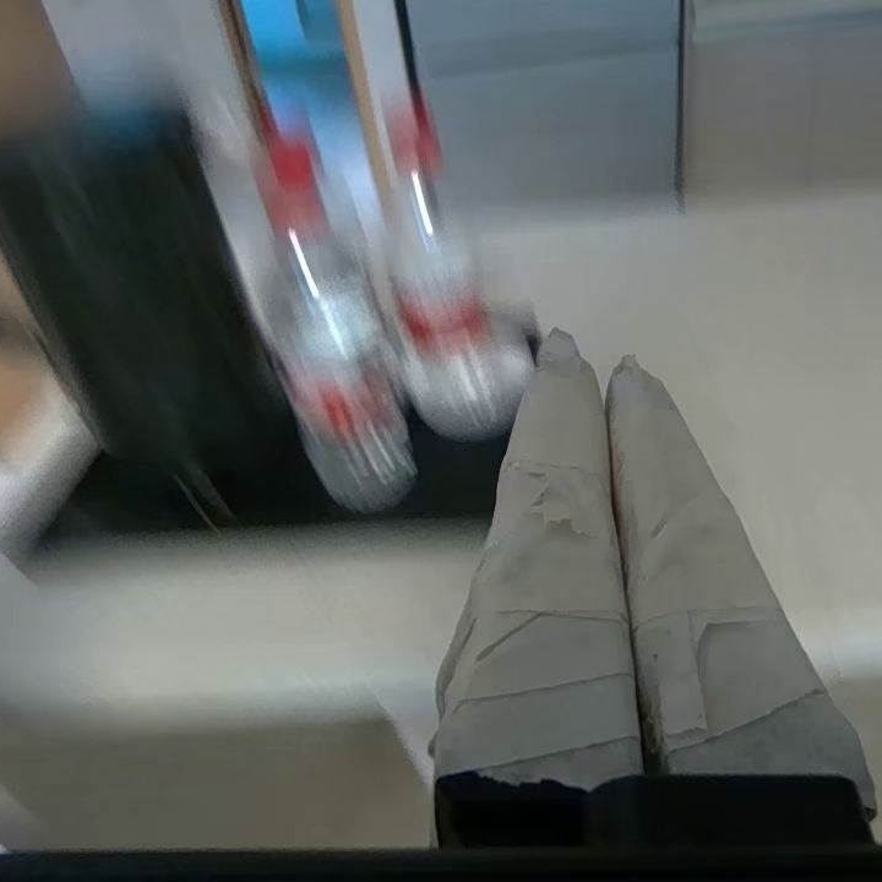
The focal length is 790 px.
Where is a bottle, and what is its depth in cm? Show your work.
Position in the image: (326, 326)
Edges: (269, 154), (381, 508)
Span in the image = sqrt((381 - 269)^2 + (508 - 154)^2) = 371 px
Real span: about 22.1 cm
Depth = focal length * real span / span in the image = 790 * 22.1 / 371 = 47.1 cm
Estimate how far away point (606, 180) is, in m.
1.942
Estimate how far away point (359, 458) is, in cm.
52.2
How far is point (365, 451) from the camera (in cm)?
52.2
